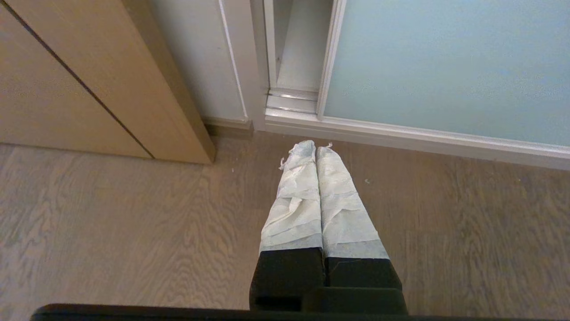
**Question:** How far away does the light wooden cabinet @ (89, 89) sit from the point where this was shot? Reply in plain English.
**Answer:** Around 0.511 m.

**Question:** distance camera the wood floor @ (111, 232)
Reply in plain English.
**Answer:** Approximately 0.721 m.

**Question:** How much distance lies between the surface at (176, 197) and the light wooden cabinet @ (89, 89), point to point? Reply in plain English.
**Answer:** It comes to 0.336 m.

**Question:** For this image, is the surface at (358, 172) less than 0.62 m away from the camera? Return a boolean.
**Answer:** False

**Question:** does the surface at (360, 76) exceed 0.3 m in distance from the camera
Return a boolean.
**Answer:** True

